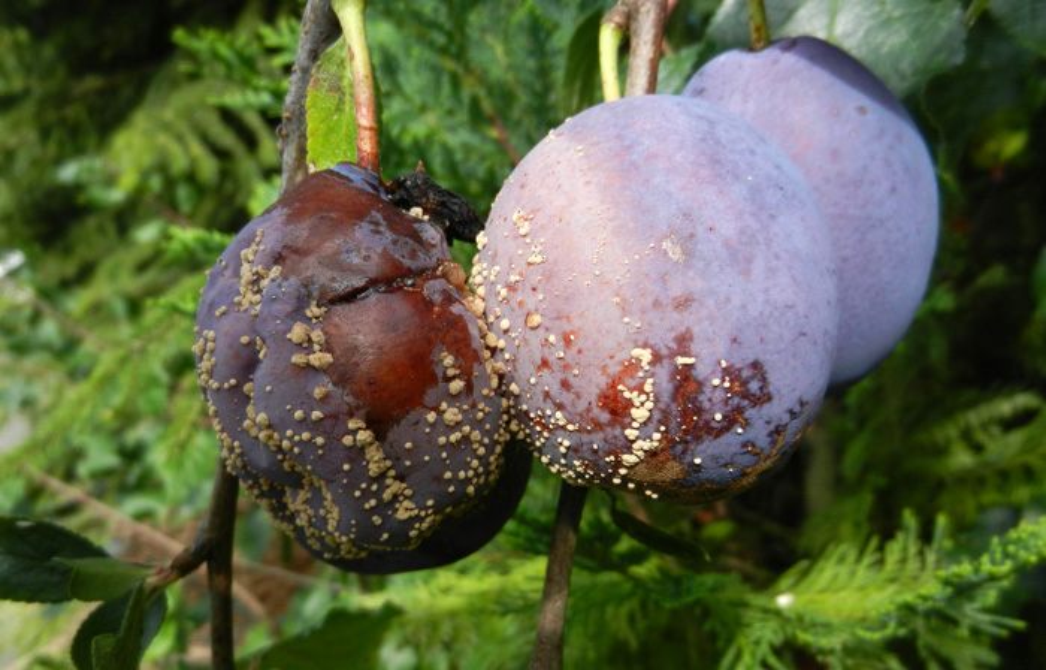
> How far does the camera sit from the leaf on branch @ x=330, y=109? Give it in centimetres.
Roughly 12.2 cm from the viewpoint.
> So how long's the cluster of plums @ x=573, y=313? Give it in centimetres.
About 7.9 cm, I think.
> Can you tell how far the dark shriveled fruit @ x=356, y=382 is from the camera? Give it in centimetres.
Its depth is about 10.4 cm.
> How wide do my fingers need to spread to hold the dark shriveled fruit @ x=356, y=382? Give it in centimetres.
Probably around 4.1 cm.
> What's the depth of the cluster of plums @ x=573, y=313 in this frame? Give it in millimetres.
It's 105 mm away.
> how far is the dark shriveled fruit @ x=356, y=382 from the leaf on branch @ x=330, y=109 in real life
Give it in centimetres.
That's roughly 3.6 cm.
